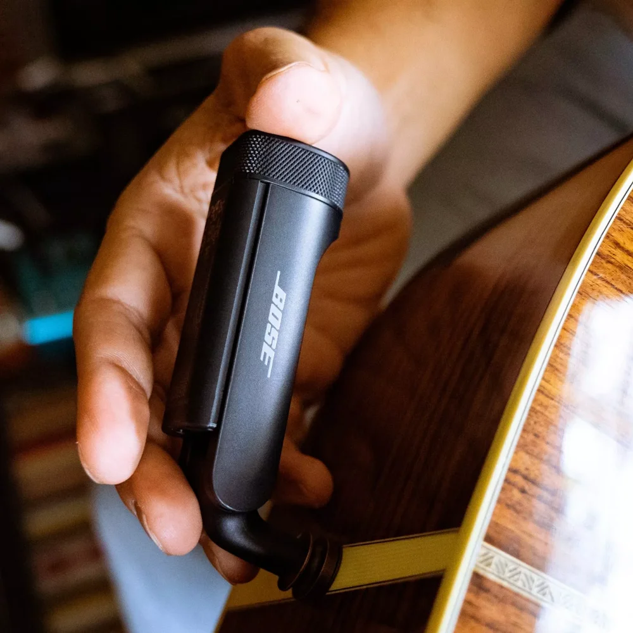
### Which is largest, the metal transmitter body @ x=252, y=343 or the textured metal cap?
The metal transmitter body

### Quick check: the metal transmitter body @ x=252, y=343 wider than 5 centimetres? Write 1 for yes and 0 for no.
0

### How far into the scene is the metal transmitter body @ x=252, y=343, counting from the camera? Roughly is fine. Write numbers in words.
Twenty-one centimetres

